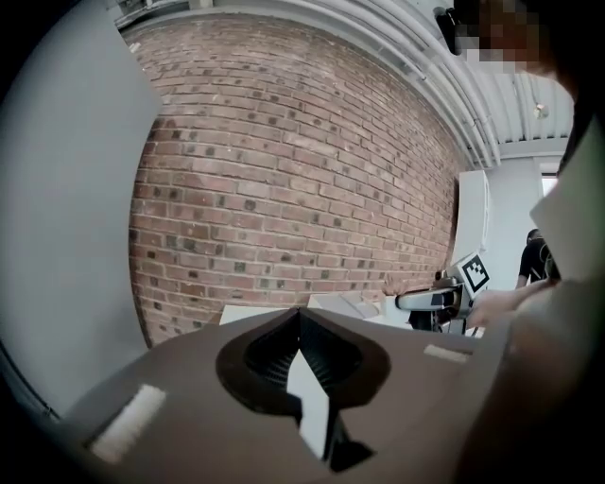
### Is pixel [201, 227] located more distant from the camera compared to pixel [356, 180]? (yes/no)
no

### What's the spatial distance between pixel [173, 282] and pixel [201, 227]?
~26.0 centimetres

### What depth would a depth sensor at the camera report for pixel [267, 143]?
~47.7 centimetres

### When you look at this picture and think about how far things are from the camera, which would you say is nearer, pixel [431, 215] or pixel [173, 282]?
pixel [173, 282]

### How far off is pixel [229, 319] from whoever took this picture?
~43.6 centimetres

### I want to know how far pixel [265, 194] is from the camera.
~50.4 centimetres

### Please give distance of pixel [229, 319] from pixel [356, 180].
~78.1 centimetres

